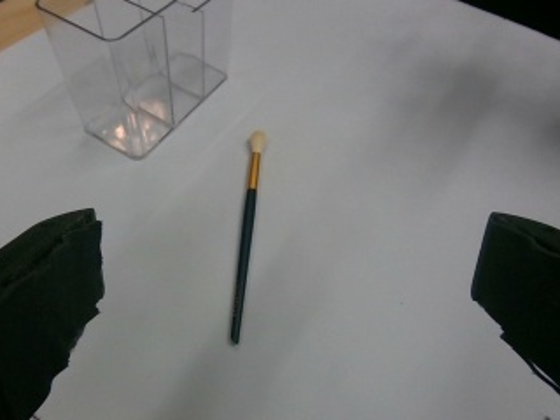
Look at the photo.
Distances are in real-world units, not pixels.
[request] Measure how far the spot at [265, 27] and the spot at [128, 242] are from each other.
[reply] Approx. 27.5 cm.
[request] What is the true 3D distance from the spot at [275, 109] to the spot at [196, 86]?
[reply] Approx. 7.1 cm.
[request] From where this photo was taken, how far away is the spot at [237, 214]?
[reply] Approx. 27.1 cm.
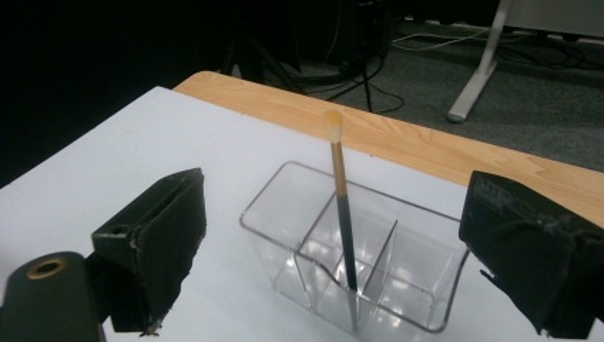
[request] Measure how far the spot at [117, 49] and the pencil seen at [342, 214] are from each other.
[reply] Approx. 119.0 cm.
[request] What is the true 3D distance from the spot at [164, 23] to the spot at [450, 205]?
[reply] Approx. 125.2 cm.
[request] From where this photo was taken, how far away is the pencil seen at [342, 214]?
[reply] Approx. 19.1 cm.
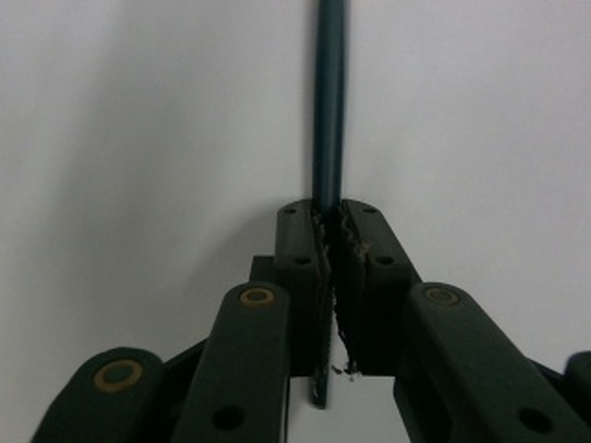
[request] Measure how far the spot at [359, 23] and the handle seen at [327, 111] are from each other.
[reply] Approx. 2.3 cm.
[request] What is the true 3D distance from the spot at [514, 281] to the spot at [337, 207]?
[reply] Approx. 5.6 cm.
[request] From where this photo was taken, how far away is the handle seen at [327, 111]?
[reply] Approx. 10.1 cm.
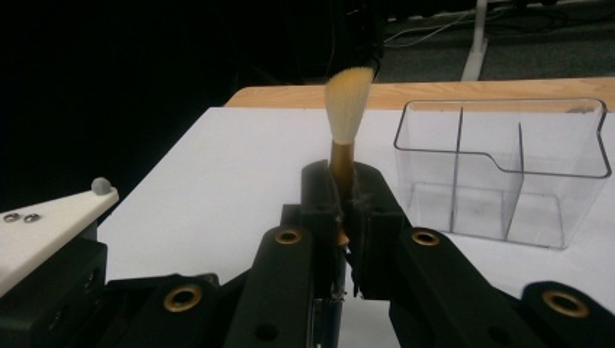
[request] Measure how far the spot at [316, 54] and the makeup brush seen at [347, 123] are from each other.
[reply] Approx. 149.9 cm.
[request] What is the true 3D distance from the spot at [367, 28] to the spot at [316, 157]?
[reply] Approx. 145.5 cm.
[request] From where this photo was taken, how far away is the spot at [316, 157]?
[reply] Approx. 40.2 cm.
